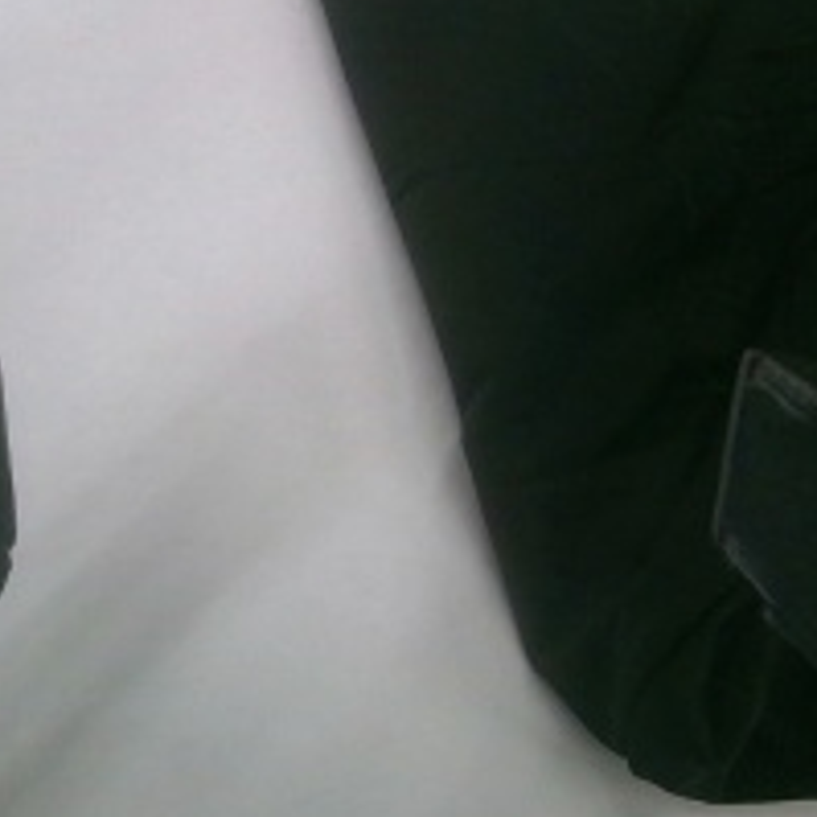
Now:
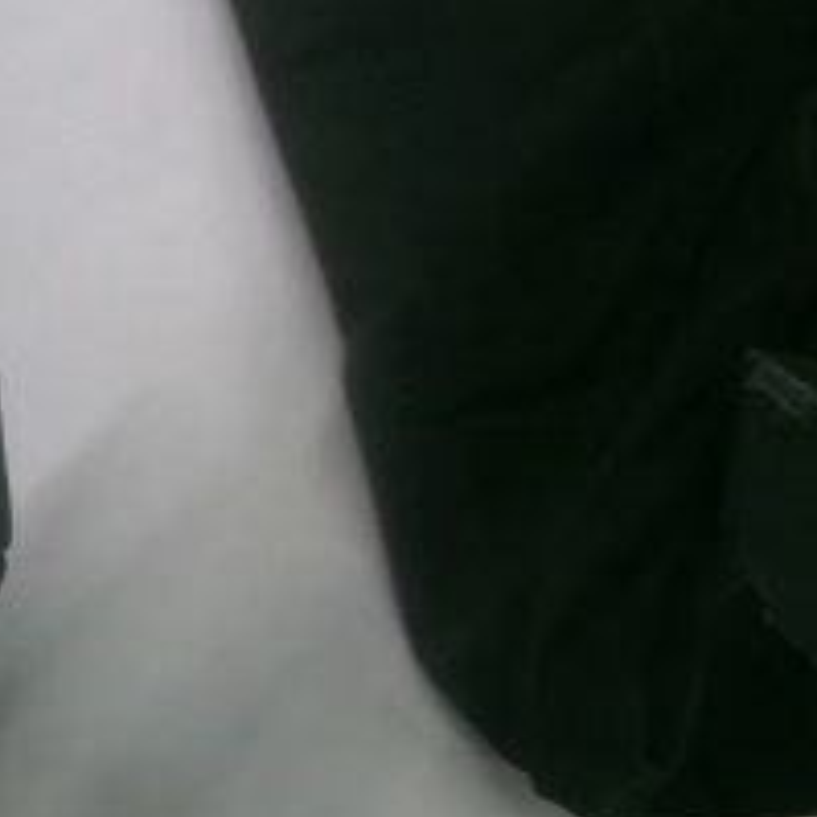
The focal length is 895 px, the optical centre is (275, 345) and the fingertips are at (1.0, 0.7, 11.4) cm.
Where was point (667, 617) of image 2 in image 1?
[742, 631]
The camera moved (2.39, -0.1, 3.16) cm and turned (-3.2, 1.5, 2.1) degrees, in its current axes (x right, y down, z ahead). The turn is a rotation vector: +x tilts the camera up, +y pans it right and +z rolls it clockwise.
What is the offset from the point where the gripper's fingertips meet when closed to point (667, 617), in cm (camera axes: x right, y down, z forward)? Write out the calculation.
Match in image 1: (742, 631)
Lens distortion: small
Corrected for the turn = (742, 631) rotated by (3.2, -1.5, -2.1) degrees = (715, 557)
Parallax in y = 557 - 617 = -60 px
Pixels from centre = 557 - 345 = 212 px
Depth = (focal length * move down - pixels from centre * move ahead) / parallax = (895 * (-0.1) - 212 * 3.16) / (-60) = (-89.5 - 669.92) / (-60) = -759.42 / (-60) = 12.7 cm
Right of the camera = (x - centre x) * depth / focal length = (667 - 275) * 12.7 / 895 = 5.6 cm
Down from the camera = (y - centre y) * depth / focal length = (617 - 345) * 12.7 / 895 = 3.9 cm
Offset = (right, down, depth) - fingertips = (5.6, 3.9, 12.7) - (1.0, 0.7, 11.4) = (4.6, 3.2, 1.3) cm
Would the fingertips close on that exact spot? no
